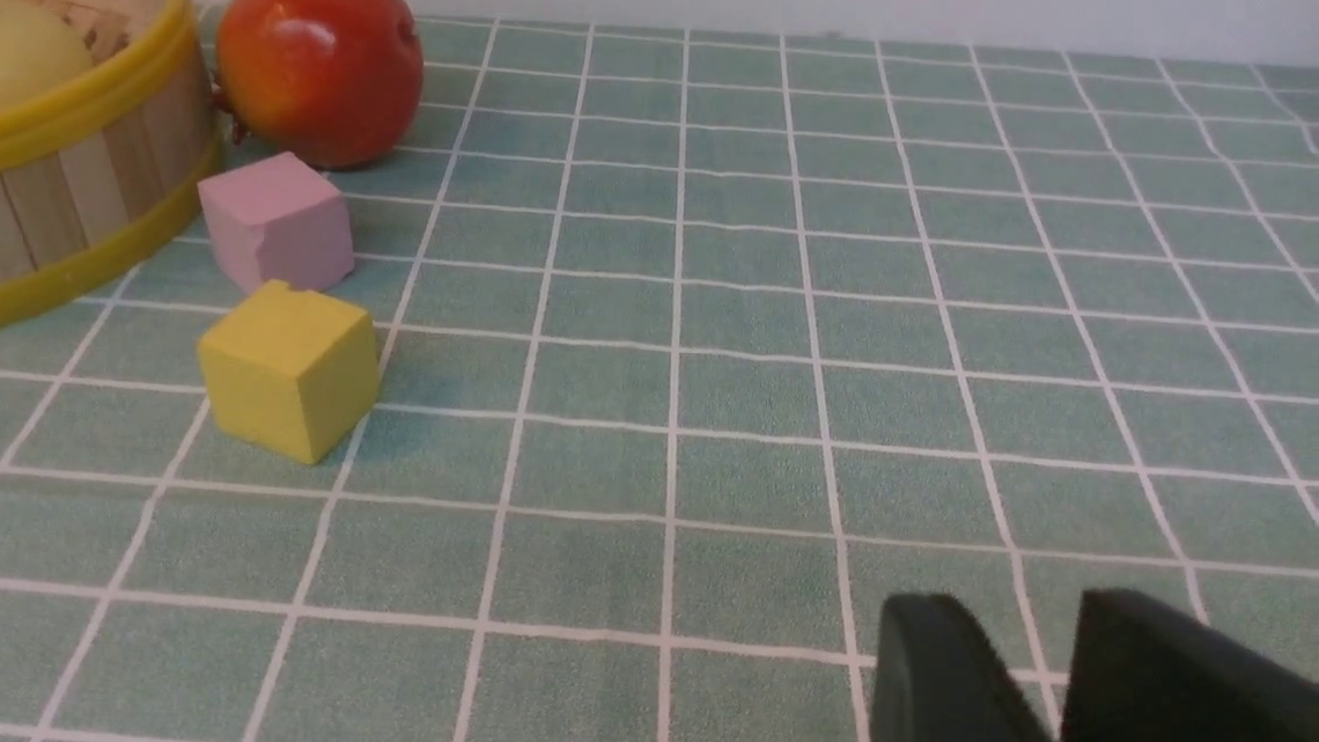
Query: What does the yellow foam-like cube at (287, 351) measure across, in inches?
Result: 2.1 inches
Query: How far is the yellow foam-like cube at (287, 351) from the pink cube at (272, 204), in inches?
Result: 3.1 inches
